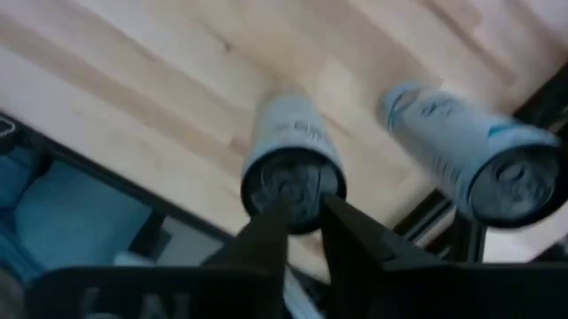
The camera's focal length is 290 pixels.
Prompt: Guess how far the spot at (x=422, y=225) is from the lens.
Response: 33.6 centimeters

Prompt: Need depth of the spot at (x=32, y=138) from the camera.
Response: 30.1 centimeters

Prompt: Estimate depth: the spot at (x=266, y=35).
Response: 26.1 centimeters

